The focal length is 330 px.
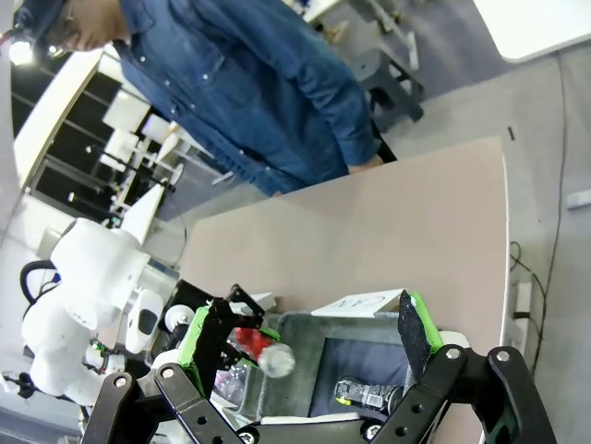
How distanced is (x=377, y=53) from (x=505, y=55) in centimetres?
130.6

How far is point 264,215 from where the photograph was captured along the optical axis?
38.83 inches

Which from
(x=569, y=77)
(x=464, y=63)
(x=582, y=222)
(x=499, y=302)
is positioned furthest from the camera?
(x=464, y=63)

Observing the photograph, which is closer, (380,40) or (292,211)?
(292,211)

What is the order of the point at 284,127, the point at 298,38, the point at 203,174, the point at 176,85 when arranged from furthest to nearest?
the point at 203,174 > the point at 284,127 > the point at 176,85 > the point at 298,38

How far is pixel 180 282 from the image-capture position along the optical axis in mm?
432

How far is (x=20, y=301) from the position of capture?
4110mm

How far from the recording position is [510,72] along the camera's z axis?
1474 millimetres

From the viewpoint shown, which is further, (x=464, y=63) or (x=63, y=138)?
(x=63, y=138)

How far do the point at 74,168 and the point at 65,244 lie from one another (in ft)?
19.93

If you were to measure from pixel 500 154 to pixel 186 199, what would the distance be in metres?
4.22

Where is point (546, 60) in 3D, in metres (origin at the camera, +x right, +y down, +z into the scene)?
(1.360, -0.908, 1.297)

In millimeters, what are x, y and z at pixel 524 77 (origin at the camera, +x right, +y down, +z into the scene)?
(1234, -814, 1393)

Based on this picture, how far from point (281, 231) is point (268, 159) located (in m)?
0.20

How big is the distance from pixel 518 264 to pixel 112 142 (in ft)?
19.35

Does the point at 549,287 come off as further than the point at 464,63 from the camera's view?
No

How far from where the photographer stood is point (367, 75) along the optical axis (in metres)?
1.68

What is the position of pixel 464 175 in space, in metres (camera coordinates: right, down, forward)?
(0.300, -0.094, 0.542)

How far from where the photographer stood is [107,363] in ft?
5.92

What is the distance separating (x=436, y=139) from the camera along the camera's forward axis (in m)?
1.75

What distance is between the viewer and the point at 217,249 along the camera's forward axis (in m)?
1.14

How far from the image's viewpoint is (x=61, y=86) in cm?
442.8

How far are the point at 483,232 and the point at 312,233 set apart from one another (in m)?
0.41
